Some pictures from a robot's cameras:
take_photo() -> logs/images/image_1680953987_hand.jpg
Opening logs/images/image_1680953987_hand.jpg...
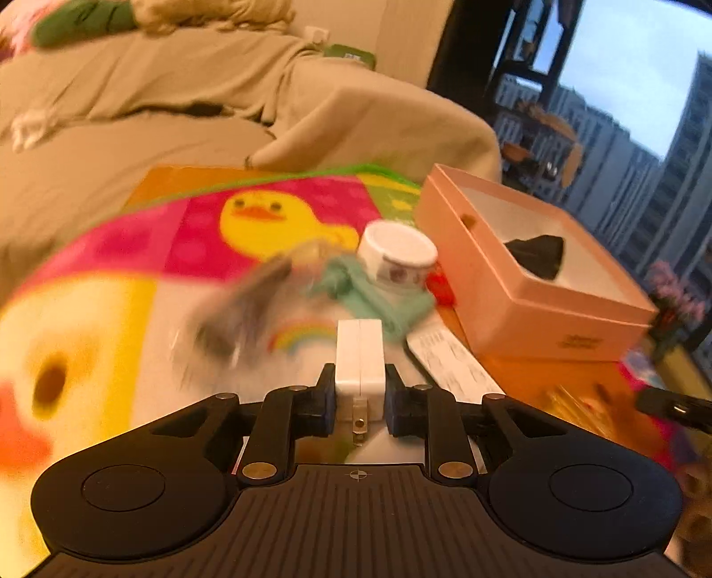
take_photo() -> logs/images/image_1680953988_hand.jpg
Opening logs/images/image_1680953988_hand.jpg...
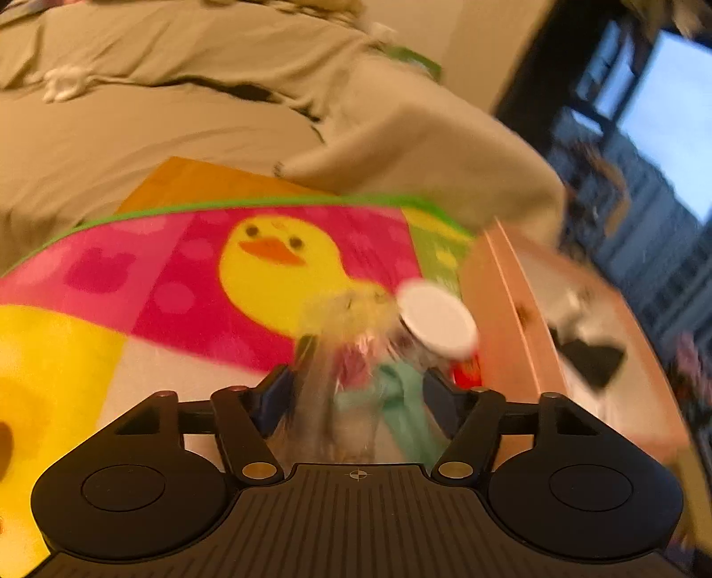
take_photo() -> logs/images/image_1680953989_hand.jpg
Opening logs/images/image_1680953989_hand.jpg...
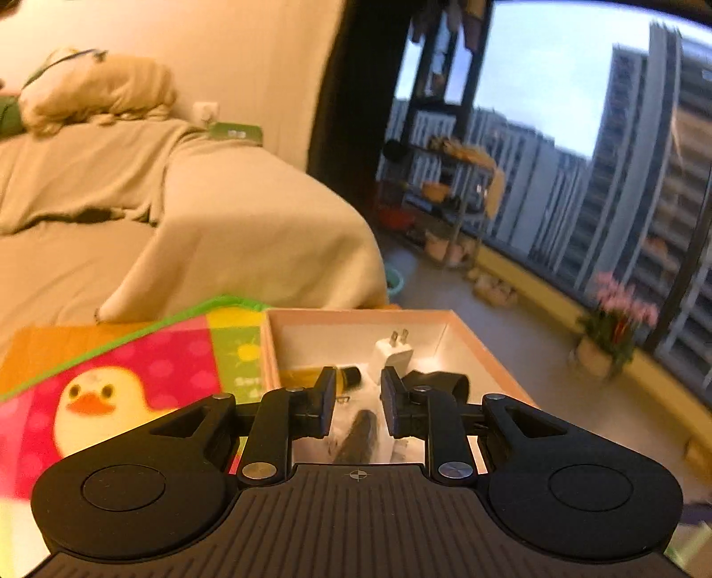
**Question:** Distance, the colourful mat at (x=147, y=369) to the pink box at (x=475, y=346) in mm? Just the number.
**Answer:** 314

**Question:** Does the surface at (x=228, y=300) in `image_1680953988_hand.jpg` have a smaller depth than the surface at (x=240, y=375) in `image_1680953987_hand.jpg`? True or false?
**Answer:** false

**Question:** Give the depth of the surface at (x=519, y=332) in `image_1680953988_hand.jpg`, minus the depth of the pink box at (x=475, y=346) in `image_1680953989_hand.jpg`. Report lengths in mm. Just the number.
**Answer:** -125

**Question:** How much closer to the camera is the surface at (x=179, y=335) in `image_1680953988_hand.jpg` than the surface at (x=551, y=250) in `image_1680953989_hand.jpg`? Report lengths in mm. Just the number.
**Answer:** 1975

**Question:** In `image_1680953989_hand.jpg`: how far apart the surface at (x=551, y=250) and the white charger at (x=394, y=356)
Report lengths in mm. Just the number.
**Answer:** 2319

